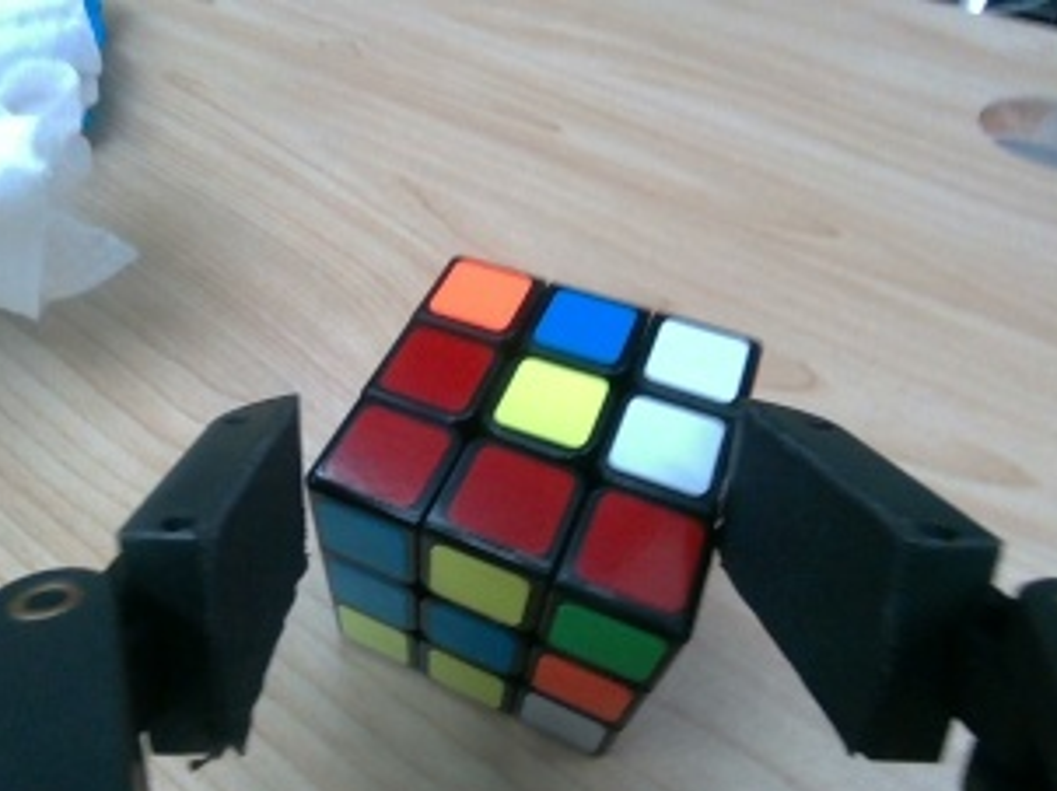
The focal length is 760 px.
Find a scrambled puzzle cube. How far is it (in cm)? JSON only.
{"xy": [516, 477], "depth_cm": 9.2}
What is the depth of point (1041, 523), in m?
0.166
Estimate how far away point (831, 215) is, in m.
0.235
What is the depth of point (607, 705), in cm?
11.7
